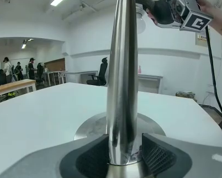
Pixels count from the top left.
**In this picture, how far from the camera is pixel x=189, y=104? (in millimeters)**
Somewhere near 237 millimeters.

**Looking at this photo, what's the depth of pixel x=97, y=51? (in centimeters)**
Close to 289.9 centimeters.

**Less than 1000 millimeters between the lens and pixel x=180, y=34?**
no

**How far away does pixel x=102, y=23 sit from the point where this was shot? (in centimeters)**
Around 247.3 centimeters.

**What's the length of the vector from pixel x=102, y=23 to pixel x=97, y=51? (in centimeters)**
Around 100.2 centimeters.

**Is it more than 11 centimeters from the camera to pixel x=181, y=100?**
yes

